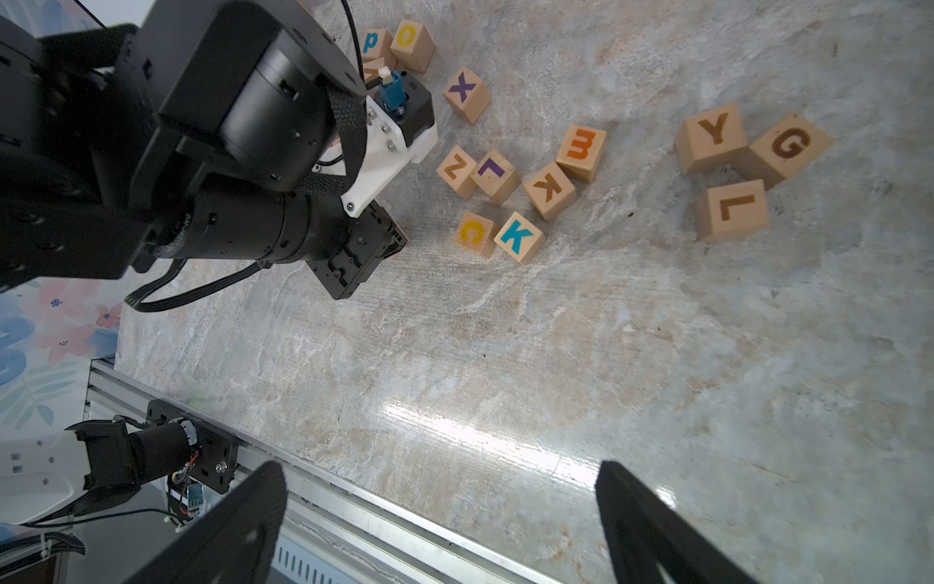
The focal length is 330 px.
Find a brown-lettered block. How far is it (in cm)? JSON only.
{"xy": [776, 156], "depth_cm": 21.0}
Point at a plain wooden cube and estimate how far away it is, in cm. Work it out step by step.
Position in the image: (494, 175)
Edge pixels: (479, 161), (511, 193)
Span in the image = √((511 - 479)² + (193 - 161)²) = 45 px
Actual span ≈ 3.9 cm
Distance from the camera = focal length · actual span / span in the image = 330 · 3.9 / 45 = 28.6 cm
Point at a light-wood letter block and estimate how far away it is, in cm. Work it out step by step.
Position in the image: (585, 140)
Edge pixels: (562, 144), (600, 158)
Span in the image = √((600 - 562)² + (158 - 144)²) = 40 px
Actual span ≈ 3.1 cm
Distance from the camera = focal length · actual span / span in the image = 330 · 3.1 / 40 = 25.6 cm
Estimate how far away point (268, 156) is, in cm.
14.6
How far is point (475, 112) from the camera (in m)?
0.315
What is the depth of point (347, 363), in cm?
37.2
